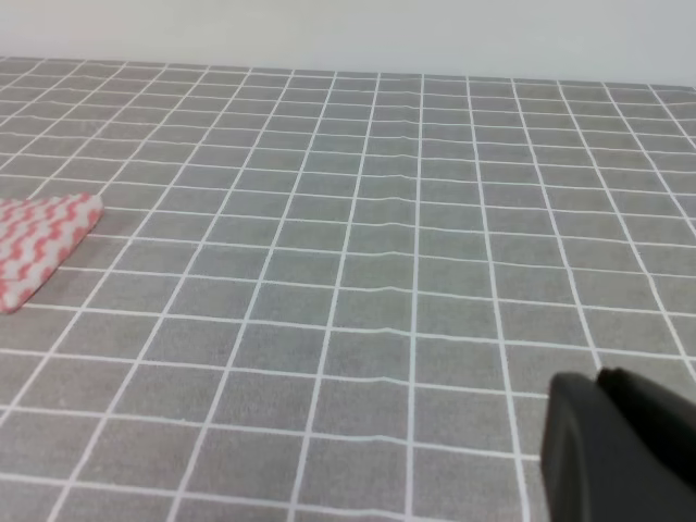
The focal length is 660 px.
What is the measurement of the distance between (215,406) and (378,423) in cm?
7.8

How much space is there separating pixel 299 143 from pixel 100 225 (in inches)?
7.55

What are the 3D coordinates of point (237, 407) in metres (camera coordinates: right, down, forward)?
(-0.046, 0.060, 0.314)

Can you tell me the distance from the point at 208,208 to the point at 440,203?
0.168m

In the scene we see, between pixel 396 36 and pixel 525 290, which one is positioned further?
pixel 396 36

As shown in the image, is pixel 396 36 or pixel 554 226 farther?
pixel 396 36

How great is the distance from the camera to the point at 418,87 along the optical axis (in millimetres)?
686

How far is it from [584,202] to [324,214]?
19.1 centimetres

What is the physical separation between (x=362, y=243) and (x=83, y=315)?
0.178 meters

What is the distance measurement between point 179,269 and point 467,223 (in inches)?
7.77

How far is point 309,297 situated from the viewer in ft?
1.272

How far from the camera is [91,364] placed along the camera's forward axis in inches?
13.32

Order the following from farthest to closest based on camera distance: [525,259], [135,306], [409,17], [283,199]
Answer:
[409,17] → [283,199] → [525,259] → [135,306]

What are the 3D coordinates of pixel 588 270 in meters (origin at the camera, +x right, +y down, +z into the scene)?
(0.158, -0.007, 0.414)

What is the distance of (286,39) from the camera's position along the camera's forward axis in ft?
2.359

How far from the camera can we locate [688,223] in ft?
1.521

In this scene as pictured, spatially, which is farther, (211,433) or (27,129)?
(27,129)

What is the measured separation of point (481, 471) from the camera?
286mm

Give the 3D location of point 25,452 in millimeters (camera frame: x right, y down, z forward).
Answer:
(-136, 75, 292)

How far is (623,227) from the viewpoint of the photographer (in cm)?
45.7

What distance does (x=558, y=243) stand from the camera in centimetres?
44.0

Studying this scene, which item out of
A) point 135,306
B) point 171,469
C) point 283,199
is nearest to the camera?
point 171,469

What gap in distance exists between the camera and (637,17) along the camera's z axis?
67.5 centimetres
